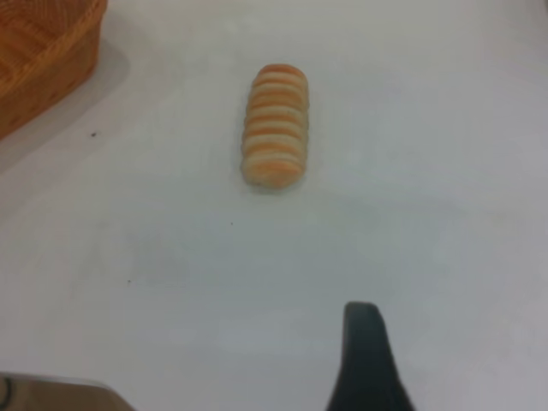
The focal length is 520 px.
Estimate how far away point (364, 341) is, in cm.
10.5
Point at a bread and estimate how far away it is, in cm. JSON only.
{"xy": [275, 139], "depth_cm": 48.1}
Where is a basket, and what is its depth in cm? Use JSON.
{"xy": [48, 36], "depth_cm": 57.7}
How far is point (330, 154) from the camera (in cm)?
52.7
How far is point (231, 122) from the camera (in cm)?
54.6
